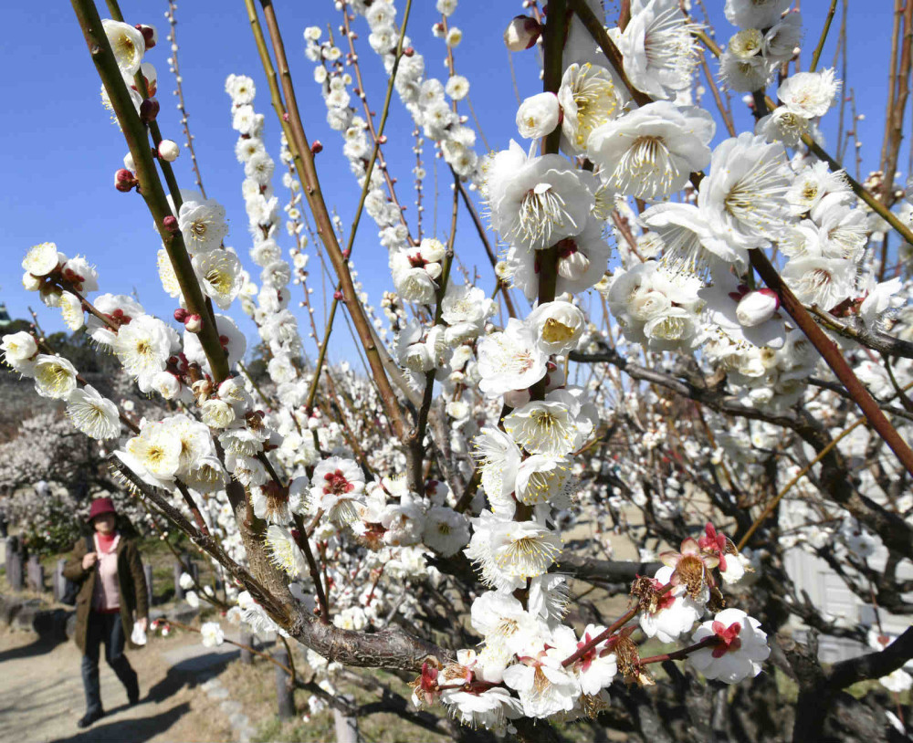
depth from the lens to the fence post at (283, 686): 3.94 metres
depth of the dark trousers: 4.28 metres
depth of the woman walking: 4.29 metres
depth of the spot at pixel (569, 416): 1.21 metres
